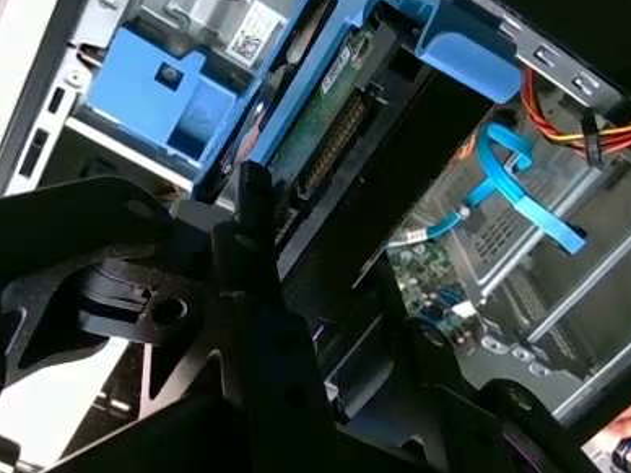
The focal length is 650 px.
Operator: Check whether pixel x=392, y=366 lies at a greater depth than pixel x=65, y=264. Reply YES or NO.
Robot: YES
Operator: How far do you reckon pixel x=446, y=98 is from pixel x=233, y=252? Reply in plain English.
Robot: That's roughly 5.5 cm.
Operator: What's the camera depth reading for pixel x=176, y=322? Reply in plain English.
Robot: Looks like 11.4 cm.
